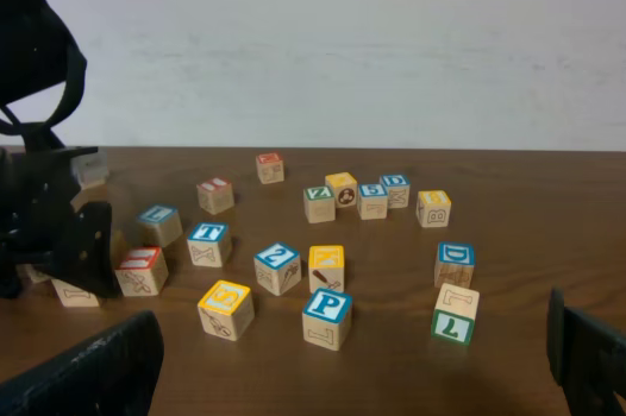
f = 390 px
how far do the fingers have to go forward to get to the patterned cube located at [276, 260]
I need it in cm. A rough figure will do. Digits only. 21
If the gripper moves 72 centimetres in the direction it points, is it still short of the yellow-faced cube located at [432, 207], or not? no
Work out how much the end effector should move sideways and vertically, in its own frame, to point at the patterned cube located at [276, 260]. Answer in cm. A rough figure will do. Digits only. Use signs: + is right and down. [-7, 11]
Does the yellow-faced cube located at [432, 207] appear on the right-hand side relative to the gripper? yes
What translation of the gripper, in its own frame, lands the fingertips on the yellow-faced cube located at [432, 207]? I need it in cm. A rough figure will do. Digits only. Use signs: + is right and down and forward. [9, 11, 32]
